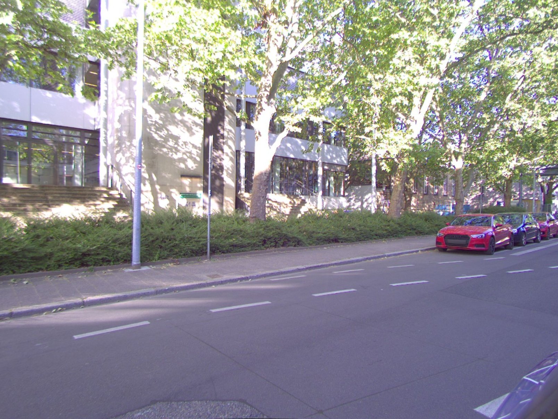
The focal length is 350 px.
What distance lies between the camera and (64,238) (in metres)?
7.61

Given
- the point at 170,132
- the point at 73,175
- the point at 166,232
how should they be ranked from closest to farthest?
the point at 166,232 < the point at 170,132 < the point at 73,175

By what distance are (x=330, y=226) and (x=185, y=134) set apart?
8993 millimetres

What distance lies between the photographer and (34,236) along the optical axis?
757 cm

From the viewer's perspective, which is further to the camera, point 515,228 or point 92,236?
point 515,228

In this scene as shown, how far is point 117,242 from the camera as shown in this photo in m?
8.09

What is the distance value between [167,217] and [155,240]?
133 centimetres

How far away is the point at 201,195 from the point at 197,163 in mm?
1585

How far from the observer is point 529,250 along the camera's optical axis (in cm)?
1339

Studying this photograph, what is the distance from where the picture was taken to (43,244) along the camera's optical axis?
24.6 ft

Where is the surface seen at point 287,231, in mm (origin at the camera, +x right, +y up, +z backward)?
(280, -696, -11637)

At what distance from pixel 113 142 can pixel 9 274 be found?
11368mm

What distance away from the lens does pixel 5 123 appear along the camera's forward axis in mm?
19819

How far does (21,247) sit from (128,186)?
9.84 m

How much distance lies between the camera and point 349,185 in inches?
1682

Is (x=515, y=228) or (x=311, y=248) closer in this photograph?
(x=311, y=248)

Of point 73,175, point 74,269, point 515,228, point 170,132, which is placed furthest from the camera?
point 73,175

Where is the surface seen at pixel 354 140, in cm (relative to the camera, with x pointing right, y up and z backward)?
(880, 778, -4107)

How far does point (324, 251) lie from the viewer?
11.5 m

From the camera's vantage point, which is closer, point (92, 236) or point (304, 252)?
point (92, 236)

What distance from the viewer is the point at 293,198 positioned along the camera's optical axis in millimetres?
23226

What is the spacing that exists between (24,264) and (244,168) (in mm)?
15515

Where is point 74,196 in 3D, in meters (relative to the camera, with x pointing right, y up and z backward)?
(-8.50, 0.53, -13.83)
